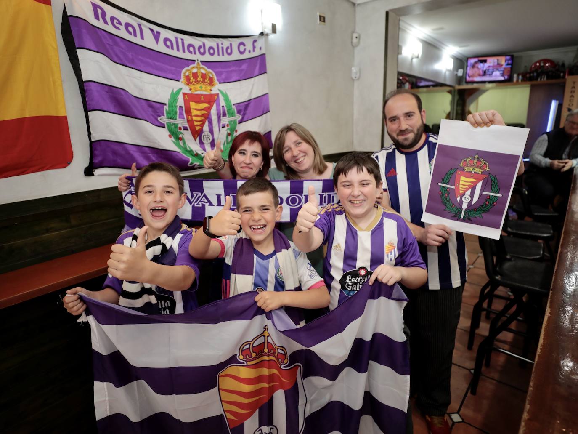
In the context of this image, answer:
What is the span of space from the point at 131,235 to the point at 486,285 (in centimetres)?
250

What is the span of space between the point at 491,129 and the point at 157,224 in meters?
1.57

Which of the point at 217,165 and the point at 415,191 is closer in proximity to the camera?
the point at 415,191

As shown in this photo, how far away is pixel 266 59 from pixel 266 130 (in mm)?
713

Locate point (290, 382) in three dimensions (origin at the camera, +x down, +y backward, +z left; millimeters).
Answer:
(687, -1416, -8)

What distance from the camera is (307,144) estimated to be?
6.88ft

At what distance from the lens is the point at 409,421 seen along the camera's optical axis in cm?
164

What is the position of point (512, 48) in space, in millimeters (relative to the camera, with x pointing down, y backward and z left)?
(-4671, -9477, -6195)

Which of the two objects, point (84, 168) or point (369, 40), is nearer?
point (84, 168)

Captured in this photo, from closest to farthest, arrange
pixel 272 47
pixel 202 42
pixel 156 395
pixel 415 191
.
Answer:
pixel 156 395 < pixel 415 191 < pixel 202 42 < pixel 272 47

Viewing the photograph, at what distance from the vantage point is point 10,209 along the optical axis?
6.23 feet

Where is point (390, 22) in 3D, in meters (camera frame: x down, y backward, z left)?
(-2.52, -4.43, -1.31)

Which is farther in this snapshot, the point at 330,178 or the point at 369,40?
the point at 369,40

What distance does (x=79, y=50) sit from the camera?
2074 mm

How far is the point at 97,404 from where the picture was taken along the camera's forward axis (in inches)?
54.0

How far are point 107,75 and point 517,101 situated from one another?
1159 centimetres

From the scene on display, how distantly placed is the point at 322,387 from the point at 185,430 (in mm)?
584

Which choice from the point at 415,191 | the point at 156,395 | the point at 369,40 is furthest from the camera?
the point at 369,40

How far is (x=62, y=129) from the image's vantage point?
6.75ft

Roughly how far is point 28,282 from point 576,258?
8.83 feet

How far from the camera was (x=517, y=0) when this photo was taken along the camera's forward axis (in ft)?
17.7

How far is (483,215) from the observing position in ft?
5.37

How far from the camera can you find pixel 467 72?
1060 cm
